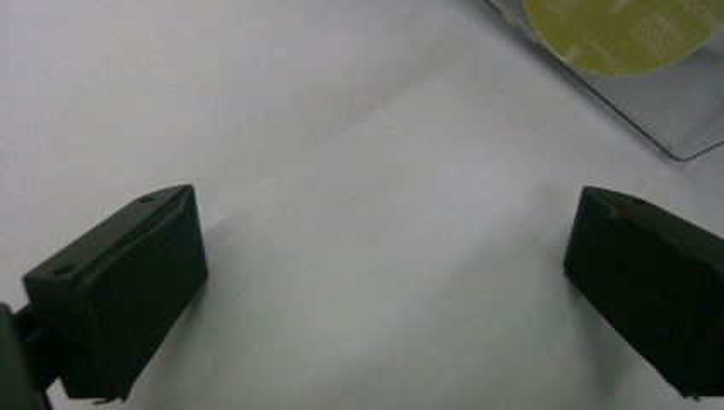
3D dist the surface at (x=186, y=45) to the green foil lid at (x=620, y=28) = 133 mm
deeper of the surface at (x=186, y=45) and the green foil lid at (x=620, y=28) = The surface at (x=186, y=45)
estimated depth of the surface at (x=67, y=233) = 101 mm
